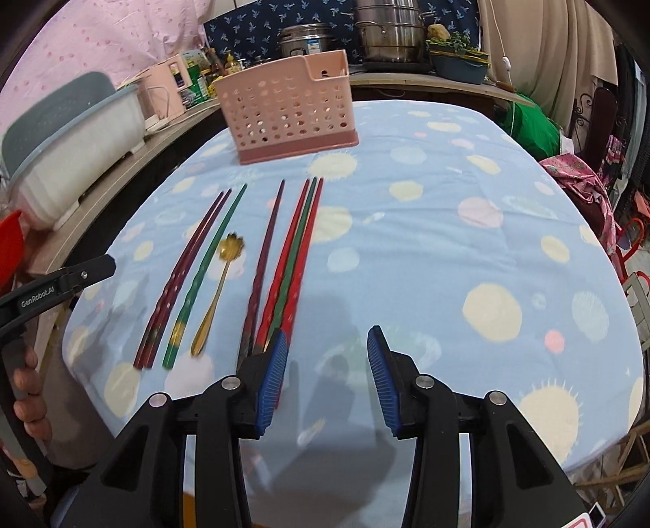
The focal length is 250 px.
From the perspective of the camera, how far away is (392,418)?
0.070 meters

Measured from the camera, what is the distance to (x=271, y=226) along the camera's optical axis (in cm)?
23.4

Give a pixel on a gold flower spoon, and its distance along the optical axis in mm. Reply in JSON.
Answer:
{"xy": [231, 247], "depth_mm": 217}

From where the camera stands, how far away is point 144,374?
0.153 meters

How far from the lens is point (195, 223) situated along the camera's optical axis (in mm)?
270

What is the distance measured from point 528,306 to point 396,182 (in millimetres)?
180

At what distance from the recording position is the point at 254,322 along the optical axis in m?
0.170

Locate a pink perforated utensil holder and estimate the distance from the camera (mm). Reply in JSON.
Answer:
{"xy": [284, 110], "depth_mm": 282}

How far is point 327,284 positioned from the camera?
0.600ft

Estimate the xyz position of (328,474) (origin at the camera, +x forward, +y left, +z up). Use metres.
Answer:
(0.102, -0.001, -0.107)

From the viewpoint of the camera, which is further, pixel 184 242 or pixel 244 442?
pixel 184 242

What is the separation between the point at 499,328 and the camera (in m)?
0.135

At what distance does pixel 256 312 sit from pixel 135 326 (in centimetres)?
13.6

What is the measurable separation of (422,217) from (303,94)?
0.222 m

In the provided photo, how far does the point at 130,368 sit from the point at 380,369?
20.7 cm

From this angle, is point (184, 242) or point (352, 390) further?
point (184, 242)

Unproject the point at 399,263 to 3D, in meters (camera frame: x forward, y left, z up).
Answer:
(0.183, -0.054, 0.007)

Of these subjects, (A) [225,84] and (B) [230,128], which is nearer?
(A) [225,84]

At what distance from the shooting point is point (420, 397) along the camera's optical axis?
71 millimetres
